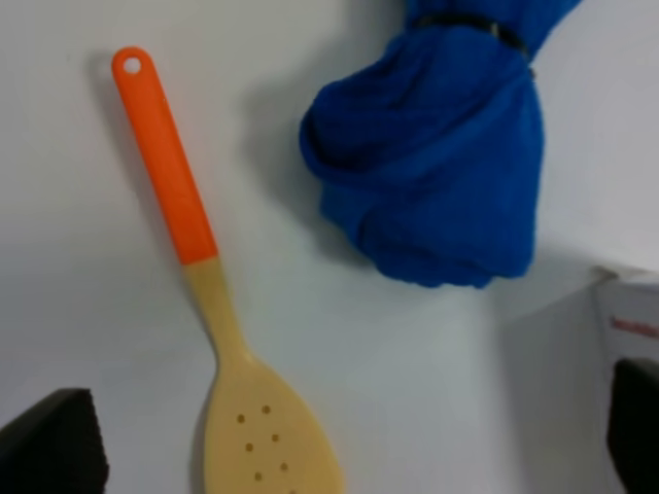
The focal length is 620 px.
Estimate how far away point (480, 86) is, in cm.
19.5
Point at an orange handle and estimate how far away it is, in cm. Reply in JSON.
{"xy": [136, 76], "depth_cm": 21.4}
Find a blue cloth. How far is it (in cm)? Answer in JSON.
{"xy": [422, 144], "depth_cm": 19.8}
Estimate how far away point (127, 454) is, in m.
0.230
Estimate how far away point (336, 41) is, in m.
0.243
